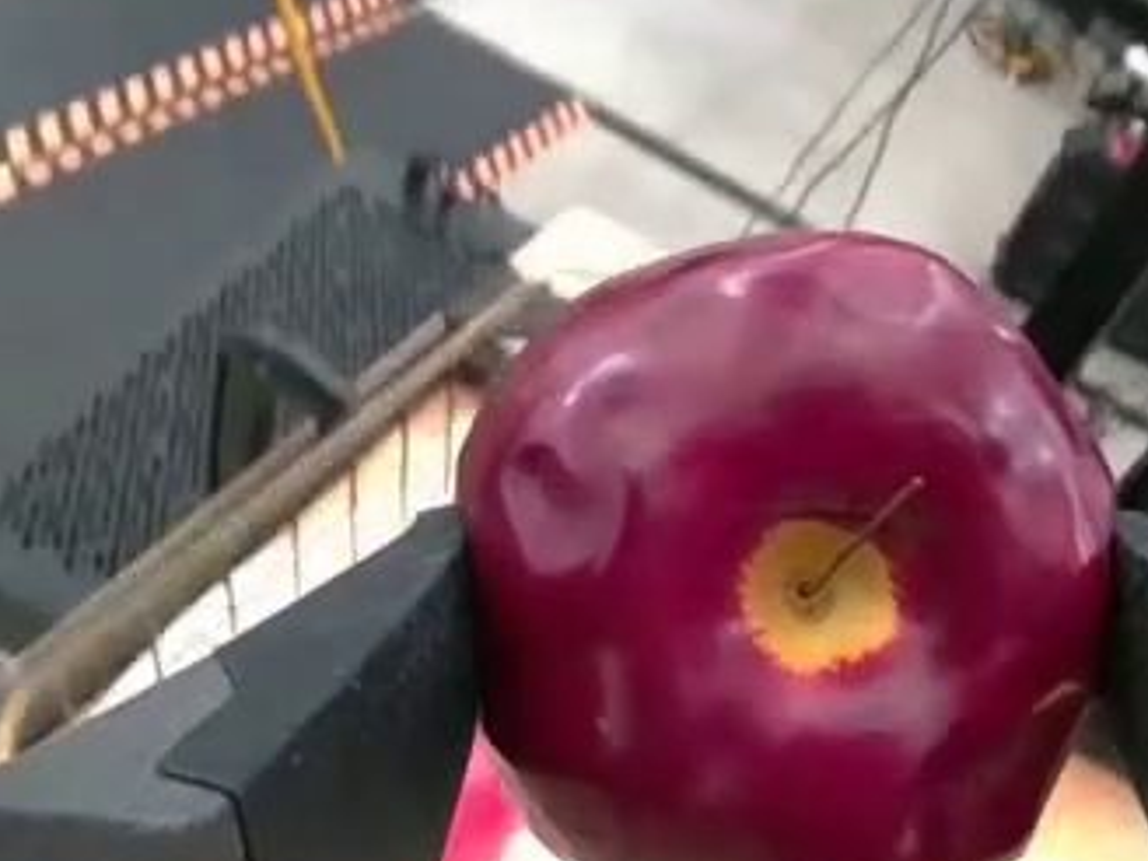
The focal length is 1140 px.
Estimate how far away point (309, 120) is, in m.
2.151
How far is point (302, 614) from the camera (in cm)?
8.3
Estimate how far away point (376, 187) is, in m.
1.109
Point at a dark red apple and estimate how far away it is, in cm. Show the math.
Pixel: (789, 477)
Edge pixels: (477, 574), (1107, 574)
Apparent span = 1107 - 477 = 630 px
True span: about 5.3 cm
Depth = focal length * true span / apparent span = 1140 * 5.3 / 630 = 9.6 cm
